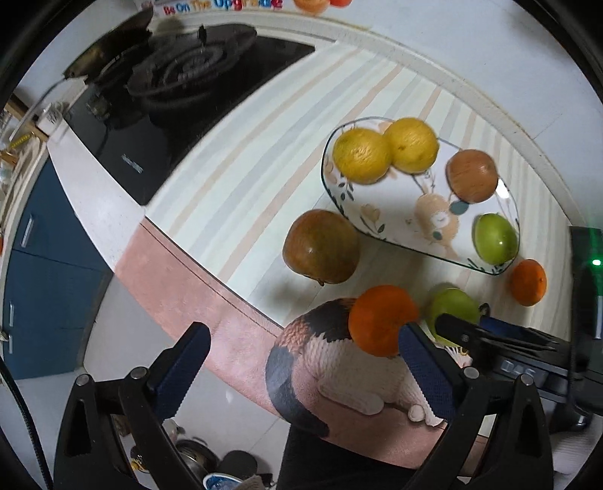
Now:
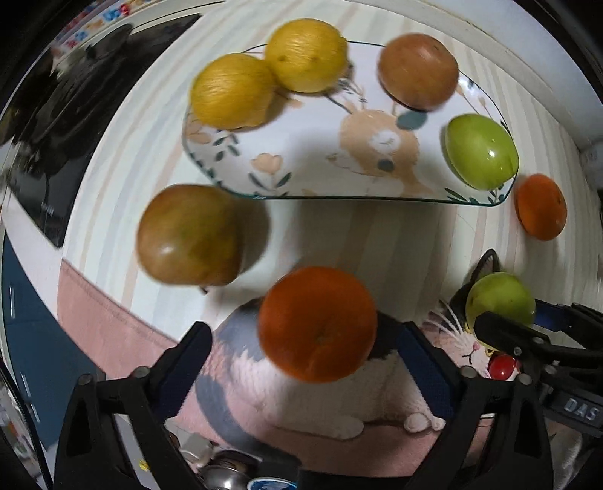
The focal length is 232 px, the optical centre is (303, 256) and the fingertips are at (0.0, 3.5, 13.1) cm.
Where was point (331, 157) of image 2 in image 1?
[408, 221]
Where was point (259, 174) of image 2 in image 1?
[365, 219]
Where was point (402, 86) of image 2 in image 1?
[461, 186]
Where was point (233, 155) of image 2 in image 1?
[349, 198]
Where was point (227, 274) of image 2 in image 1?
[346, 277]
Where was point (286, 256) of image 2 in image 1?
[367, 276]
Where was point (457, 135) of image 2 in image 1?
[484, 227]
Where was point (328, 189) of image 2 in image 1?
[406, 242]
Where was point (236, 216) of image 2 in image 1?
[358, 244]
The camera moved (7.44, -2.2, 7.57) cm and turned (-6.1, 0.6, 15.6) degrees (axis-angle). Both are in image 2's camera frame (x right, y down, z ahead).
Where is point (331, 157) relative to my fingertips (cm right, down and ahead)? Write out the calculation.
Same point in image 1: (408, 221)
Lens distortion: too large to triangulate
Depth ≈ 14.9 cm
Right of the camera ≈ 1.9 cm
Down from the camera ≈ -6.8 cm
From the fingertips = (right, down, depth) - fingertips = (1.9, -6.8, 14.9) - (0.0, 3.5, 13.1) = (1.9, -10.3, 1.8) cm
Between the fingers? no
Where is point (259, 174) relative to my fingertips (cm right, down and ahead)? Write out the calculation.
Same point in image 1: (365, 219)
Lens distortion: too large to triangulate
Depth ≈ 14.4 cm
Right of the camera ≈ -2.9 cm
Down from the camera ≈ -5.4 cm
From the fingertips = (right, down, depth) - fingertips = (-2.9, -5.4, 14.4) - (0.0, 3.5, 13.1) = (-2.9, -8.9, 1.3) cm
Between the fingers? no
